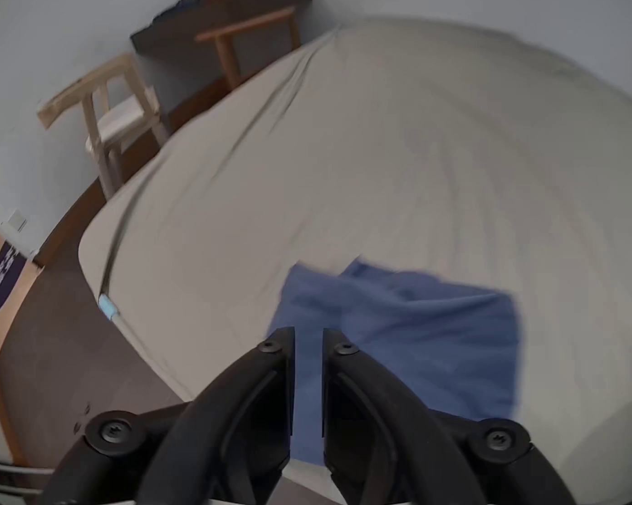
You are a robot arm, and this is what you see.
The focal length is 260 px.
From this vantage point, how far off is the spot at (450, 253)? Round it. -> 0.27 m.
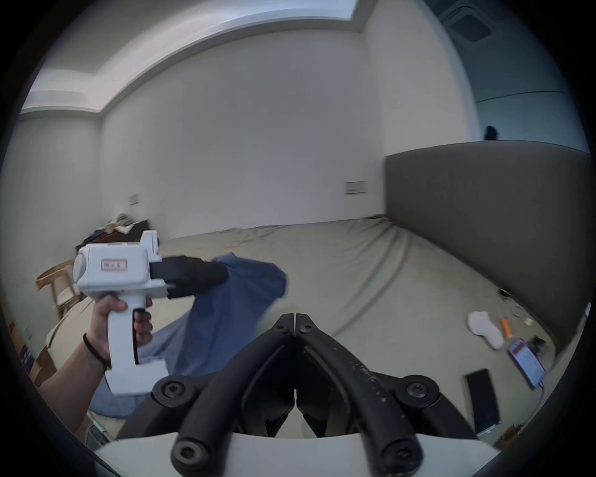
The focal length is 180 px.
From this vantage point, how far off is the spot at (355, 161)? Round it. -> 1.25 m.
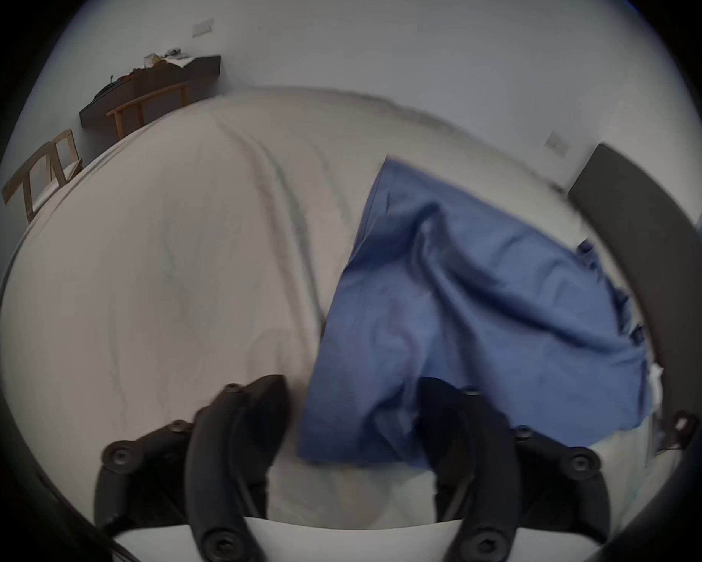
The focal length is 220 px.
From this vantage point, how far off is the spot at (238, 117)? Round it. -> 0.33 m.
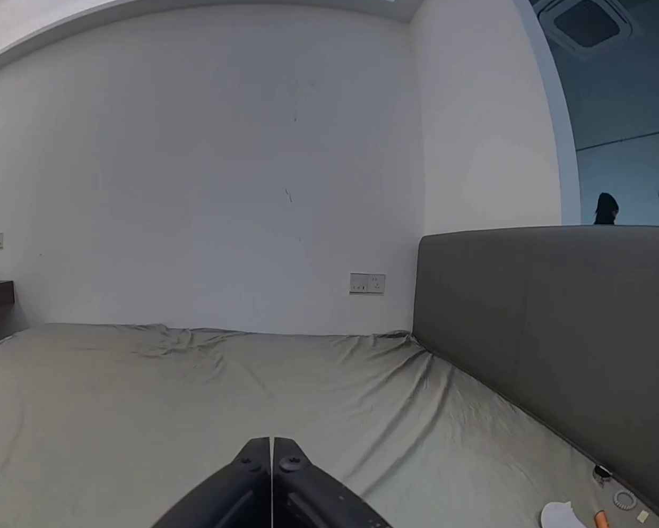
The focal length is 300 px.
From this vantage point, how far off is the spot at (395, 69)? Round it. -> 1.47 m.
